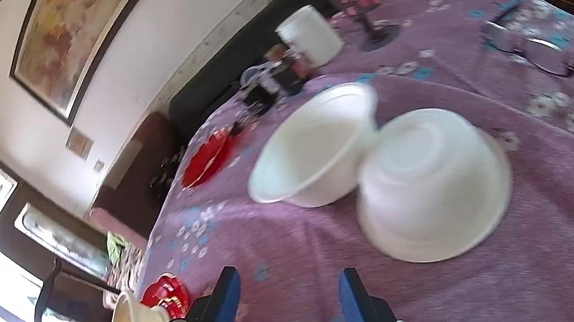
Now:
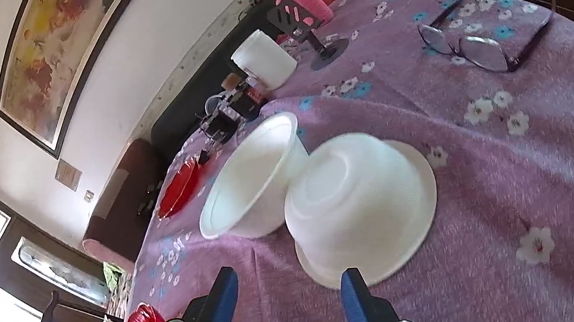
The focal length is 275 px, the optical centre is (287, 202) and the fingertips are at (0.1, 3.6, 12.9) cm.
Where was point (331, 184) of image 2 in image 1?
[422, 152]
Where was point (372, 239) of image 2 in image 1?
[459, 211]
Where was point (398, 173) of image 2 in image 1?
[483, 148]
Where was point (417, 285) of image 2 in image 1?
[495, 259]
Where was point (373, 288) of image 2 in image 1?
[452, 261]
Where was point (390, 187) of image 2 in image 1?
[479, 160]
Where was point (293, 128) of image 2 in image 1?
[369, 96]
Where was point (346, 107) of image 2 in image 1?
[412, 86]
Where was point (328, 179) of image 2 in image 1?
[417, 147]
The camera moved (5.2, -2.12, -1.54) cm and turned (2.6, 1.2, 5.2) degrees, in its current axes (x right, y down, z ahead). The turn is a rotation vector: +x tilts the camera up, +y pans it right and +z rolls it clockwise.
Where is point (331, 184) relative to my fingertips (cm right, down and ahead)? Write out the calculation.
In image 1: (422, 152)
Lens distortion: too large to triangulate
Depth by eye ≈ 18.3 cm
Right of the camera = (x - centre x) × depth / focal length = (331 - 287) × 18.3 / 275 = 2.9 cm
Down from the camera = (y - centre y) × depth / focal length = (184 - 202) × 18.3 / 275 = -1.2 cm
Offset = (right, down, depth) - fingertips = (2.9, -1.2, 18.3) - (0.1, 3.6, 12.9) = (2.8, -4.8, 5.4) cm
Is that point where the fingertips would close? no
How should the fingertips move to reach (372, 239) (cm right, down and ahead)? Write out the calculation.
In image 1: (459, 211)
Lens distortion: too large to triangulate
Depth by eye ≈ 16.6 cm
Right of the camera ≈ 5.4 cm
Down from the camera ≈ 2.4 cm
Offset = (right, down, depth) - fingertips = (5.4, 2.4, 16.6) - (0.1, 3.6, 12.9) = (5.3, -1.2, 3.7) cm
Is that point where the fingertips would close? no
